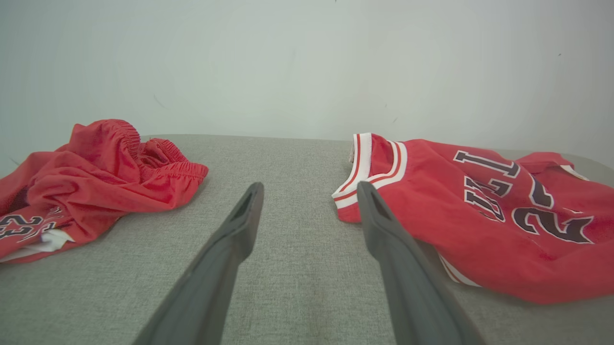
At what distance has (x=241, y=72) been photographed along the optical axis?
0.527 meters

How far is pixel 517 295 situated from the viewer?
181mm

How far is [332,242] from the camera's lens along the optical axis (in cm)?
22.5

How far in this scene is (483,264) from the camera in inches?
7.18

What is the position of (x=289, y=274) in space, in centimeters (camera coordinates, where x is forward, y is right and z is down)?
(19.7, -1.6, 7.8)

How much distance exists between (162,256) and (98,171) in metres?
0.112

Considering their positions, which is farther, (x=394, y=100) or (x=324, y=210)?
(x=394, y=100)

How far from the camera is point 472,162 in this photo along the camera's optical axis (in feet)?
0.802

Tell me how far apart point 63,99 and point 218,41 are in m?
0.416

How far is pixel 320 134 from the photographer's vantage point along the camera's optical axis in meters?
0.610

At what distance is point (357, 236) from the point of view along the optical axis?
9.10 inches

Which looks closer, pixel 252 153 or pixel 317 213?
pixel 317 213

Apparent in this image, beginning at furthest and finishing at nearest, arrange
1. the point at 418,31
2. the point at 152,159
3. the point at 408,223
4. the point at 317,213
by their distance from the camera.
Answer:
the point at 418,31
the point at 152,159
the point at 317,213
the point at 408,223

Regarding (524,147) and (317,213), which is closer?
(317,213)

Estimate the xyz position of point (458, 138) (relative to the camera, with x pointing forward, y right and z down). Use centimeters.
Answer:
(63.3, 41.7, -12.6)

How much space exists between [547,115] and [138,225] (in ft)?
3.107

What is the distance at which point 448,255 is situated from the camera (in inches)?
7.46

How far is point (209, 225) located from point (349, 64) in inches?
18.84

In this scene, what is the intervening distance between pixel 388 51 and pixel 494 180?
1.347 ft

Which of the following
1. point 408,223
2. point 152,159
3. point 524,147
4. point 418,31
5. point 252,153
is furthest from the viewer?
point 524,147

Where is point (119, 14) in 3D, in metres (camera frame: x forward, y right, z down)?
(0.453, -0.398, -0.356)

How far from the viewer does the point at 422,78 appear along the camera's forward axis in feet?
1.814

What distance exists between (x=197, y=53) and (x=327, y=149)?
1.234ft
